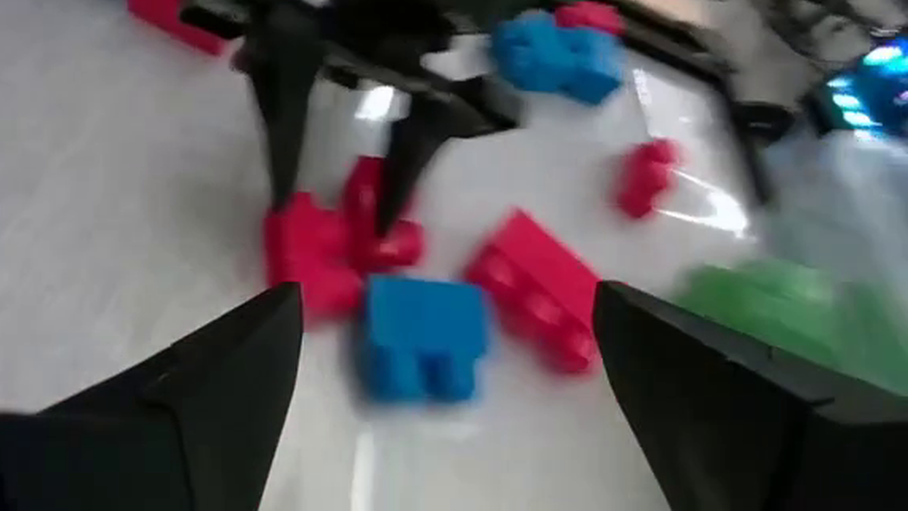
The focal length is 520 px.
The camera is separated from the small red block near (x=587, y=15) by 47.8 centimetres.
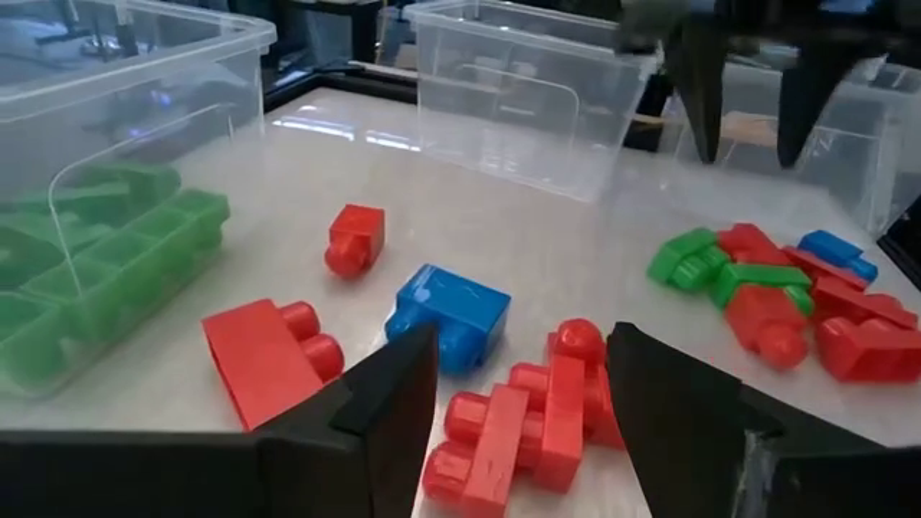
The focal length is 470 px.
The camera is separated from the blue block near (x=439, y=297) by 29.6 centimetres.
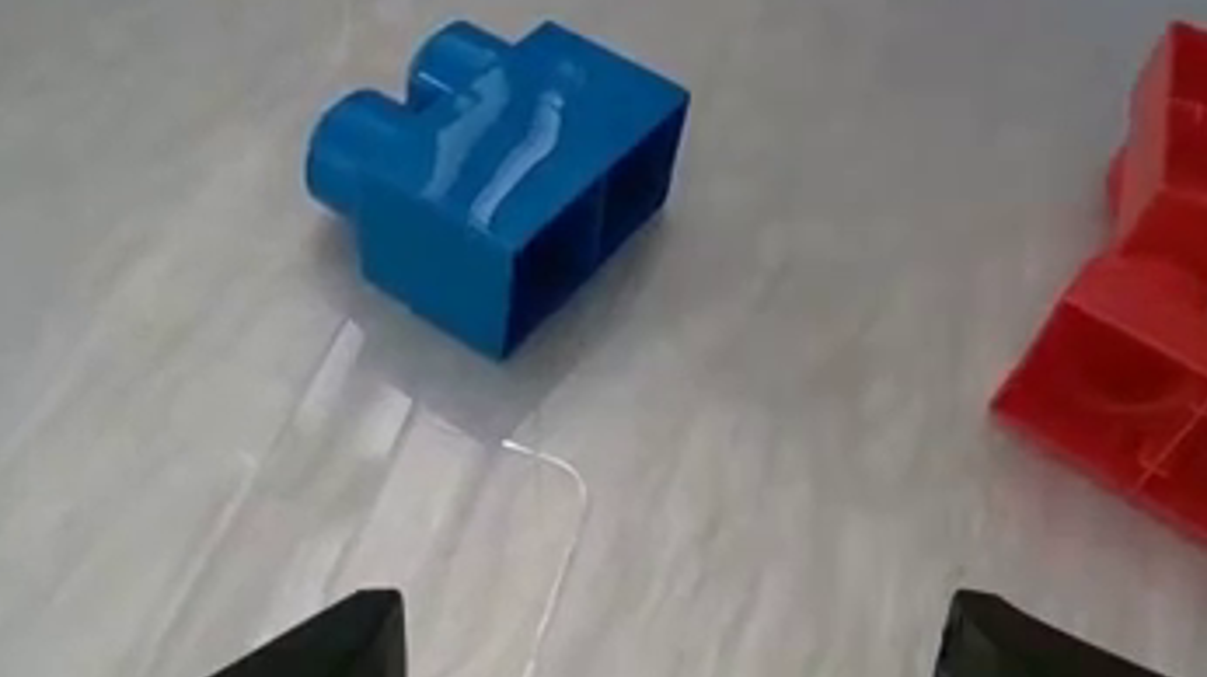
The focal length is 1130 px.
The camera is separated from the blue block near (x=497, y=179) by 21.0 centimetres.
